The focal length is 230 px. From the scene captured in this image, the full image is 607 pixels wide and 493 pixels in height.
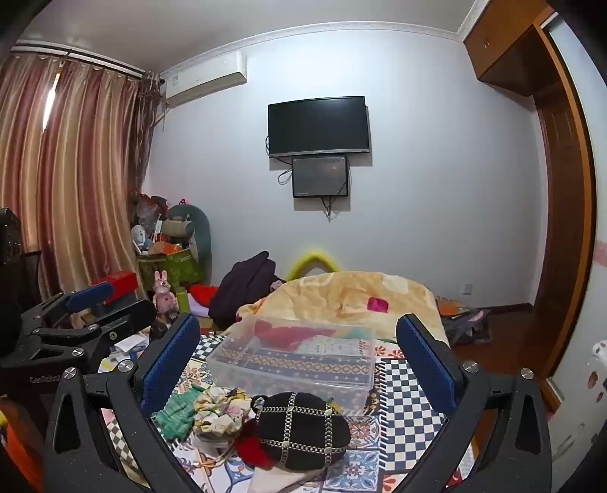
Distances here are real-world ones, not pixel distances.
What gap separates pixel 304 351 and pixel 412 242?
1431 mm

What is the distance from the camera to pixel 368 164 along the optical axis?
153.3 cm

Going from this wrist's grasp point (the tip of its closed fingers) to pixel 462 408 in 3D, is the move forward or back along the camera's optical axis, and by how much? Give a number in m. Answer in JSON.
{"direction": "back", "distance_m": 0.084}

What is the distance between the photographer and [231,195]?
5.976 ft

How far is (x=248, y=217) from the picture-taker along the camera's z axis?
1.830m

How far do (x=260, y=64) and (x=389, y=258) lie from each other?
1.919 metres

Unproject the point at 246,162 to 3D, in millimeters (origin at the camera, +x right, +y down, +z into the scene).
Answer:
(-393, -704, 1736)

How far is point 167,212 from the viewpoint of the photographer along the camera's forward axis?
1.892m

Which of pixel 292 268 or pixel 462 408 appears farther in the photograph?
pixel 292 268

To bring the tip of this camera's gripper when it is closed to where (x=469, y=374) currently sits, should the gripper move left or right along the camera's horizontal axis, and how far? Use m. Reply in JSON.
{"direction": "right", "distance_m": 0.062}

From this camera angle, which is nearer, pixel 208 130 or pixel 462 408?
pixel 462 408

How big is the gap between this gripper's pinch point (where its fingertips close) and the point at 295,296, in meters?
0.860

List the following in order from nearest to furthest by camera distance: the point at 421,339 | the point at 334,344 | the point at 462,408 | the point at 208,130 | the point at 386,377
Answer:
the point at 462,408
the point at 421,339
the point at 386,377
the point at 334,344
the point at 208,130

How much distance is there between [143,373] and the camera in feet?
0.207

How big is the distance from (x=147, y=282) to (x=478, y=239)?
267.4 centimetres

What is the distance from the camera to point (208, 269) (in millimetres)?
2017

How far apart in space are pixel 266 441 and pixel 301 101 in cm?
182.0

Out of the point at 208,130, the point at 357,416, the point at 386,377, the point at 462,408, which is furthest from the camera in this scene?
the point at 208,130

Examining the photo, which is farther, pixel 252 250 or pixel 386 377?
pixel 252 250

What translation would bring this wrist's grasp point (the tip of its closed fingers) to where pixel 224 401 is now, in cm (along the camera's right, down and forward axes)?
(-9.9, 16.7, 13.2)

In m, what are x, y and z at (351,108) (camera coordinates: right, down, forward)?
(0.384, -1.006, 1.400)

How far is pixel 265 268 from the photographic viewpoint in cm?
117.2

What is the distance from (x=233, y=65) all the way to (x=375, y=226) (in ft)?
5.737

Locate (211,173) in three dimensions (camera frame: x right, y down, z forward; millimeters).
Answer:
(-725, -660, 1826)

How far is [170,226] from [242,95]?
1264mm

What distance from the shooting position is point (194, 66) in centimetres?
151.0

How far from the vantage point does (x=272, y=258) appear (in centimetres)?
185.7
